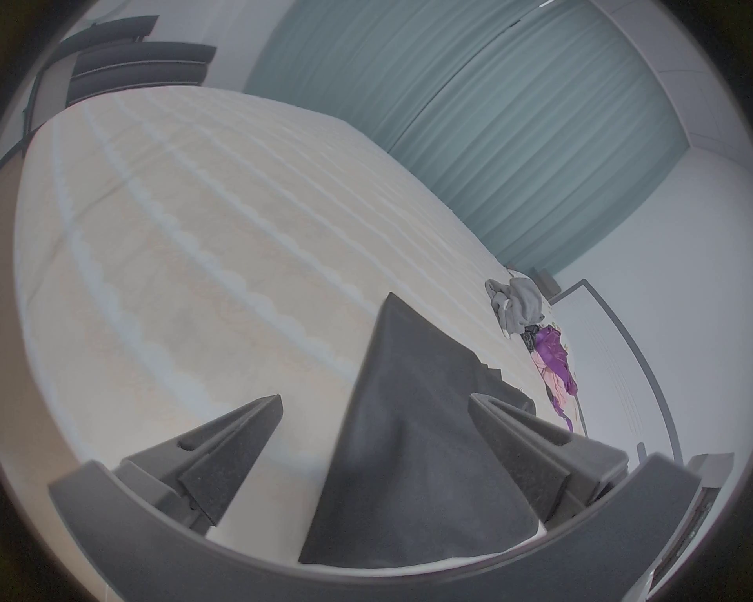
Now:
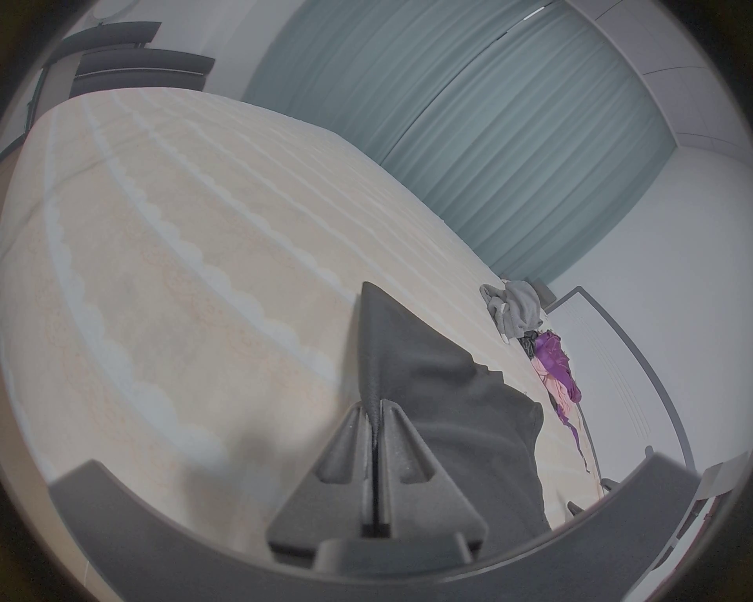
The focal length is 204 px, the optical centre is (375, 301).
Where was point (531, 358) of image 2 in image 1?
[531, 351]
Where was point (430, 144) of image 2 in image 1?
[438, 133]
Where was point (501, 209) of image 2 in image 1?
[509, 200]
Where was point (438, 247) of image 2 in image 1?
[446, 243]
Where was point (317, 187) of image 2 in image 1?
[333, 193]
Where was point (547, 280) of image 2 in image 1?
[553, 271]
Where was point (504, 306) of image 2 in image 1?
[507, 302]
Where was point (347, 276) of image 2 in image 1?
[367, 288]
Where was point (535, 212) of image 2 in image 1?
[544, 203]
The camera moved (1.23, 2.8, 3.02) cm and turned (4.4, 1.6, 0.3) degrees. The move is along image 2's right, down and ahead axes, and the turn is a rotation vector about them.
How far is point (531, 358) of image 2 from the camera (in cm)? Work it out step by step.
Same point in image 1: (531, 351)
Lens distortion: too large to triangulate
Estimated depth ~ 51.8 cm
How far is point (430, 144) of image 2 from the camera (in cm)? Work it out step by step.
Same point in image 1: (438, 133)
Lens distortion: too large to triangulate
Estimated depth ~ 118.9 cm
